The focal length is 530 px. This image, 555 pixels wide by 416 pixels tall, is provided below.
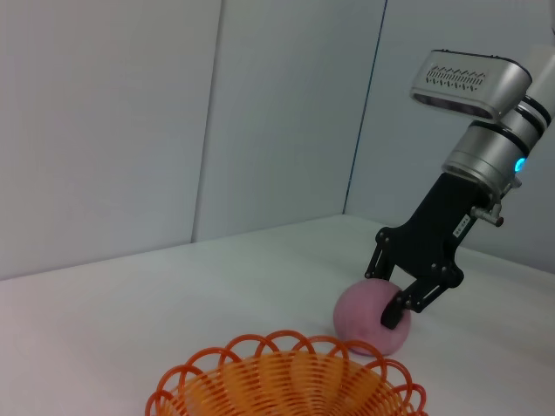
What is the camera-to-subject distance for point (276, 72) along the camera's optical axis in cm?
66.7

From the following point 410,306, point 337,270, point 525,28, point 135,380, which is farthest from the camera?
point 525,28

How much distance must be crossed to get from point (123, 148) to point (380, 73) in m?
0.480

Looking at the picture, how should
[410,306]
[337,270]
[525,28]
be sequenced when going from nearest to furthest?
[410,306] → [337,270] → [525,28]

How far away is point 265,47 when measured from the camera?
640 millimetres

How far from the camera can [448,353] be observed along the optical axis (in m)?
0.467

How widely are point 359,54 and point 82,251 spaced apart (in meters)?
0.507

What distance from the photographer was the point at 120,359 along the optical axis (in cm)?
37.3

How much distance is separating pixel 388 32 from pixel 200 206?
16.92 inches

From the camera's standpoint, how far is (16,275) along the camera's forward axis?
1.566 ft

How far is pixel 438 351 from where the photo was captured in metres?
0.465

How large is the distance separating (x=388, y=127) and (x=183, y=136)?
0.397 metres

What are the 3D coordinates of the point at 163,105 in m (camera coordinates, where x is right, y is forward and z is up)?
(-0.117, 0.546, 0.105)

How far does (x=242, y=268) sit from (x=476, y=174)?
0.278 m

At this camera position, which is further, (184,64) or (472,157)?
(184,64)

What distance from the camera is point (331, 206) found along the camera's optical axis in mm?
880

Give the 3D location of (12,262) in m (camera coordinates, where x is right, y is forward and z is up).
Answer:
(-0.234, 0.471, -0.049)

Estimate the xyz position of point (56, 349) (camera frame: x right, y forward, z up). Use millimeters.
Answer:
(-155, 374, -99)

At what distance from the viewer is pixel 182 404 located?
0.292 meters

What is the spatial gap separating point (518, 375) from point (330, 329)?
0.520ft

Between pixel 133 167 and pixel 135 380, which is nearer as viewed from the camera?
pixel 135 380

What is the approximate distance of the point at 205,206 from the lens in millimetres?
640
